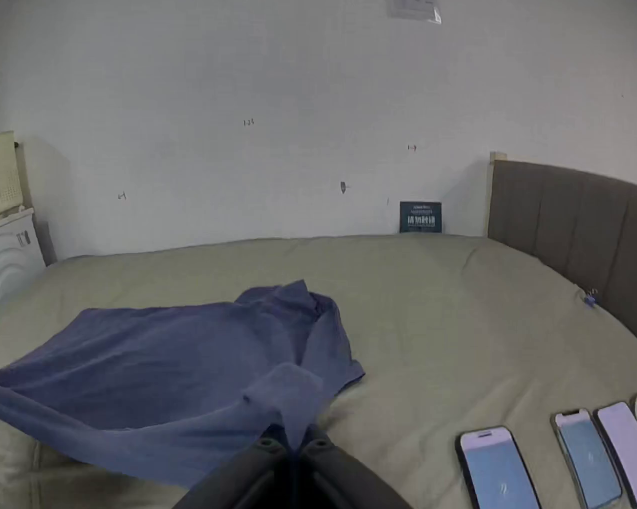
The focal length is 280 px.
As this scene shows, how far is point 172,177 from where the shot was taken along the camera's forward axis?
1.059 m

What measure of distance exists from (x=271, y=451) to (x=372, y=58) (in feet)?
3.924

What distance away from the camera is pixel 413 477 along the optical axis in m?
0.208

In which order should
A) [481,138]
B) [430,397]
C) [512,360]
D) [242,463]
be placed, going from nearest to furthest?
[242,463] → [430,397] → [512,360] → [481,138]

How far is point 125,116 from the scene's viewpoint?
96.4cm

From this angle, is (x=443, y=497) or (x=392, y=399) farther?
(x=392, y=399)

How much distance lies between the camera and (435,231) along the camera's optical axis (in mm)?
1114

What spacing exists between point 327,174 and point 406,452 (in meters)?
0.972

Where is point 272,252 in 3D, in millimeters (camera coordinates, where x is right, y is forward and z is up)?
(-148, 916, 10)

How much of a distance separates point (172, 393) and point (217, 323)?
15.8cm

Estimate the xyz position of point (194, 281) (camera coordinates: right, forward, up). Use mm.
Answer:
(-328, 702, -64)

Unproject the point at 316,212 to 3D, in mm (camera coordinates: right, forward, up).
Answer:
(-6, 1108, 166)

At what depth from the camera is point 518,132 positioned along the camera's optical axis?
971mm

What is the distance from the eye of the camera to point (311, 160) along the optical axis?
1.049 meters

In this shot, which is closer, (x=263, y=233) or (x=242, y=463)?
(x=242, y=463)

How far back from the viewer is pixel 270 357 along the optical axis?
36.0 cm

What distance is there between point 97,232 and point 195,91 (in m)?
0.818

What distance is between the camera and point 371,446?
249mm

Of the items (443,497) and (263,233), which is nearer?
(443,497)

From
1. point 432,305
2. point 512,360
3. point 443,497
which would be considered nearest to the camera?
point 443,497

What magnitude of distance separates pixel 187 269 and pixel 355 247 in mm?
534

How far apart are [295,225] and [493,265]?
0.727m

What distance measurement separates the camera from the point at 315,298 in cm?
48.4
